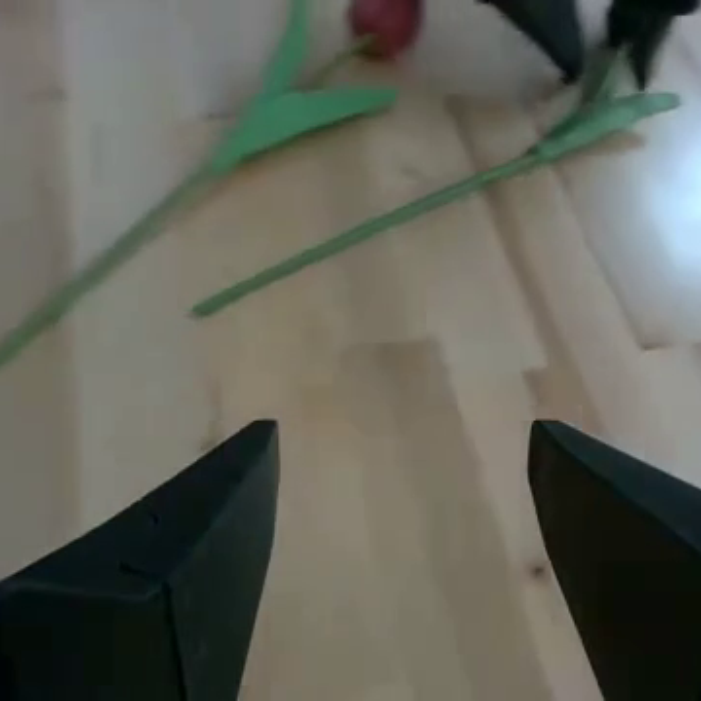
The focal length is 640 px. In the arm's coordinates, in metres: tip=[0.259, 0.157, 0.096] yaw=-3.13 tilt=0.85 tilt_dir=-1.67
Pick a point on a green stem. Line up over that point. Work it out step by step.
Green stem: pixel (49, 312)
Going straight down, the gripper lands at: (349, 561)
Gap right in the image: about -0.113 m
Gap up in the image: about 0.085 m
Image right, in the arm's axes = (cos(yaw), sin(yaw)) = (cos(-3.13), sin(-3.13)) = (-1.000, -0.012)
Image up, in the arm's axes = (-sin(yaw), cos(yaw)) = (0.012, -1.000)
Move = gap right * image right + gap up * image up = -0.113 * (-1.000, -0.012) + 0.085 * (0.012, -1.000) = (0.114, -0.084) m
New position = tip + move = (0.259, 0.157) + (0.114, -0.084) = (0.373, 0.073) m
Distance to move = sqrt(0.114^2 + (-0.084)^2) = 0.142 m
Lined up to begin with (within 0.02 m)? 0.142 >= 0.02, so no
